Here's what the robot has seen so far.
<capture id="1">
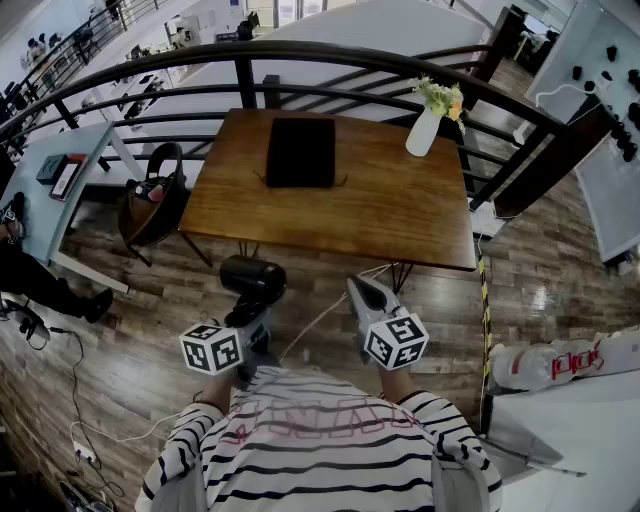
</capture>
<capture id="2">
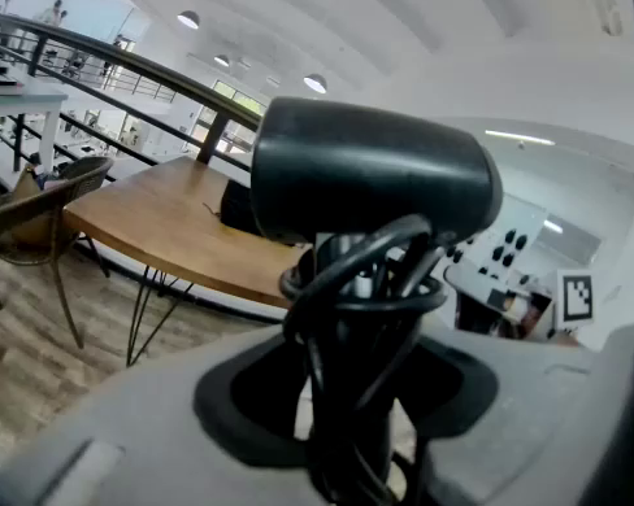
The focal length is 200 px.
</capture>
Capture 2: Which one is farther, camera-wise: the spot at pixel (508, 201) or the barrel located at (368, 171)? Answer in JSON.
{"result": "spot at pixel (508, 201)"}

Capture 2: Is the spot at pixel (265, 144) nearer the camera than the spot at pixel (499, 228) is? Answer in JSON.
{"result": true}

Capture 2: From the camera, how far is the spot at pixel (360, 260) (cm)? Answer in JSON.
{"result_cm": 7.0}

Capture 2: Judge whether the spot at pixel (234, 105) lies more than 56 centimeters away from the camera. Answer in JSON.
{"result": true}

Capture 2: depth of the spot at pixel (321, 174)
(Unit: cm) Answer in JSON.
{"result_cm": 7.5}

